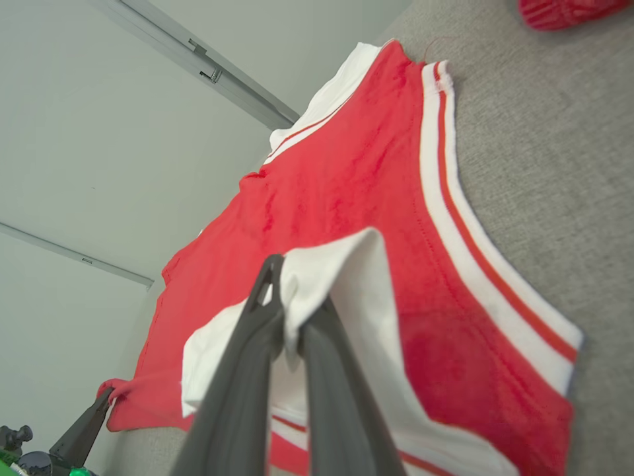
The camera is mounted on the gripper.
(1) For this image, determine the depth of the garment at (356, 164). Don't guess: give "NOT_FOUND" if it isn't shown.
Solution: 7.6 inches.
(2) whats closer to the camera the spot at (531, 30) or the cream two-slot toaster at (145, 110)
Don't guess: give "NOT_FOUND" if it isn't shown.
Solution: NOT_FOUND
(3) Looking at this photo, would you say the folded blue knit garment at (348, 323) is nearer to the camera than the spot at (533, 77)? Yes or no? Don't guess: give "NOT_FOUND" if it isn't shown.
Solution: NOT_FOUND
